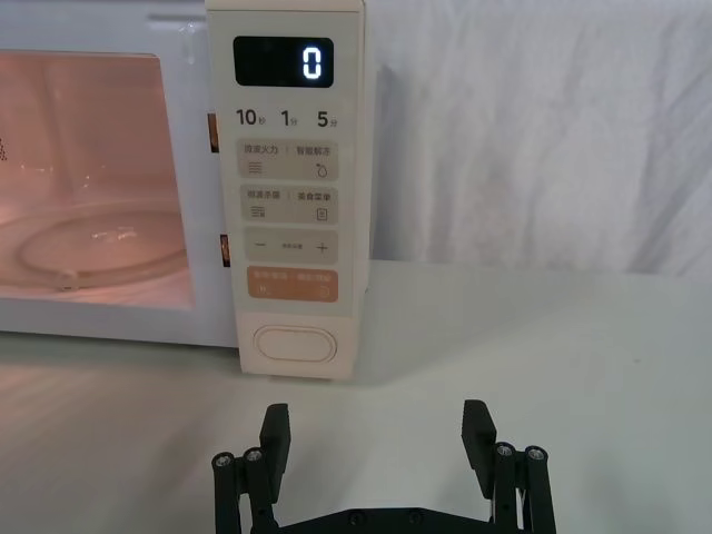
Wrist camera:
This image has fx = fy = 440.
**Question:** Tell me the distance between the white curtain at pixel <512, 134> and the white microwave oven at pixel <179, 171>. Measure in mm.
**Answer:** 436

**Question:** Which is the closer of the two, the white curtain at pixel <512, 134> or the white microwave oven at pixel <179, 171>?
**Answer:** white microwave oven

